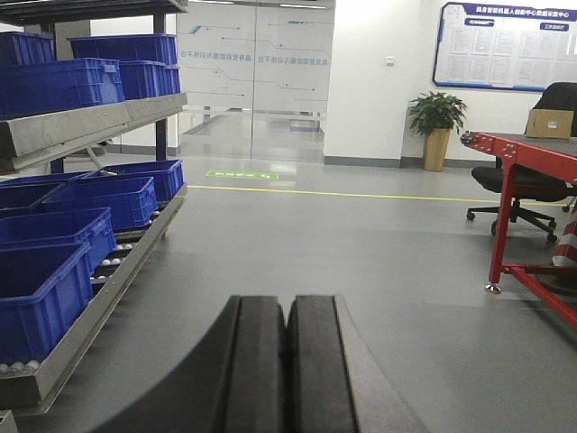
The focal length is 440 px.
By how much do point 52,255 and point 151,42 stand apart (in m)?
1.290

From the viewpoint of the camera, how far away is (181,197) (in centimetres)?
257.8

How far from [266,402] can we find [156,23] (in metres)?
2.735

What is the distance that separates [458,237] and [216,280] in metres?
1.786

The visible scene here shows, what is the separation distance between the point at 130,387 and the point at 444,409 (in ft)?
3.425

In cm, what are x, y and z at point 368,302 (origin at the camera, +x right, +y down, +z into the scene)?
(41.9, 51.0, 213.5)

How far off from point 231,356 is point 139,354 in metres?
1.739

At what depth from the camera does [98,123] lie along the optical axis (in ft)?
4.364

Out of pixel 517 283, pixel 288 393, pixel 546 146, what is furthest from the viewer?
pixel 517 283

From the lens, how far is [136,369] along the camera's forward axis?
1.576 meters

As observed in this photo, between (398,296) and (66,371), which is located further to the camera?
(398,296)

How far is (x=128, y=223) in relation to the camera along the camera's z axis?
6.460 ft

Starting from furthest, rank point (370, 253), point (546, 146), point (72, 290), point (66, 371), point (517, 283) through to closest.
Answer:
point (370, 253)
point (517, 283)
point (546, 146)
point (72, 290)
point (66, 371)

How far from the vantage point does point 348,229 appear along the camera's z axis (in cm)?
315.0

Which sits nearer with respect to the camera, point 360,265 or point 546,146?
point 546,146

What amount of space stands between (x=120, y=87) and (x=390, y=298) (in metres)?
1.554

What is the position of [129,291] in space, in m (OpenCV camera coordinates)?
(-0.723, 0.452, 2.106)

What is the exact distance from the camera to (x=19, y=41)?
1645mm

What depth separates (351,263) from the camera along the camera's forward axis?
101.37 inches

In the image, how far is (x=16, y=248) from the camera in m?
1.313

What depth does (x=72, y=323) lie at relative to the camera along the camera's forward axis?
1194 millimetres

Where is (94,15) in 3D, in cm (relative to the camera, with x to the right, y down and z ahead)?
(-103.9, -100.6, 245.9)

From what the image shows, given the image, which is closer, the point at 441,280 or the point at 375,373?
the point at 375,373
